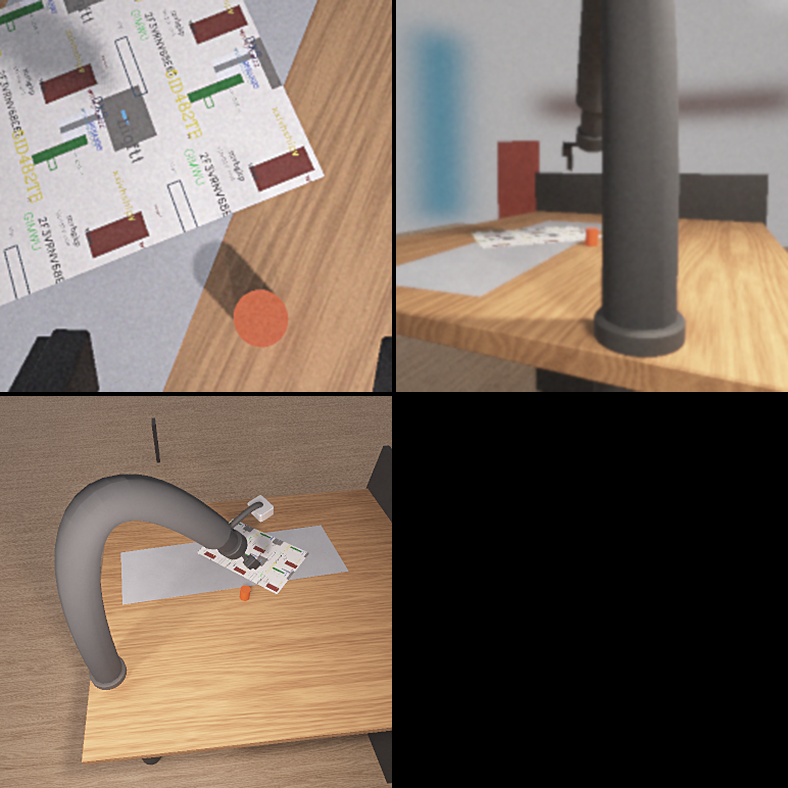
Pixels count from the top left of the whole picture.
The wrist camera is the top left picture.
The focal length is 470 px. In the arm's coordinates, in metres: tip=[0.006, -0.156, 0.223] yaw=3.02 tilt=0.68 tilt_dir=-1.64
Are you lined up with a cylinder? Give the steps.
Cylinder: pixel (261, 318)
Going straight down, the gripper lands at: (248, 323)
Error right in the image ≈ 0.007 m
Error up in the image ≈ 0.003 m
Image right, in the arm's axes = (cos(yaw), sin(yaw)) = (cos(3.02), sin(3.02)) = (-0.993, 0.121)
Image up, in the arm's axes = (-sin(yaw), cos(yaw)) = (-0.121, -0.993)
Move = error right * image right + error up * image up = 0.007 * (-0.993, 0.121) + 0.003 * (-0.121, -0.993) = (-0.007, -0.002) m
New position = tip + move = (0.006, -0.156) + (-0.007, -0.002) = (-0.001, -0.158) m
Distance to move = sqrt((-0.007)^2 + (-0.002)^2) = 0.007 m
Lined up (within 0.02 m)? 0.007 < 0.02, so yes
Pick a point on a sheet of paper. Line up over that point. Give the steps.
Sheet of paper: pixel (68, 135)
Going straight down, the gripper lands at: (248, 323)
Error right in the image ≈ -0.126 m
Error up in the image ≈ 0.119 m
Image right, in the arm's axes = (cos(yaw), sin(yaw)) = (cos(3.02), sin(3.02)) = (-0.993, 0.121)
Image up, in the arm's axes = (-sin(yaw), cos(yaw)) = (-0.121, -0.993)
Move = error right * image right + error up * image up = -0.126 * (-0.993, 0.121) + 0.119 * (-0.121, -0.993) = (0.111, -0.133) m
New position = tip + move = (0.006, -0.156) + (0.111, -0.133) = (0.117, -0.289) m
Distance to move = sqrt(0.111^2 + (-0.133)^2) = 0.173 m
Lined up before moving (within 0.02 m)? 0.173 >= 0.02, so no
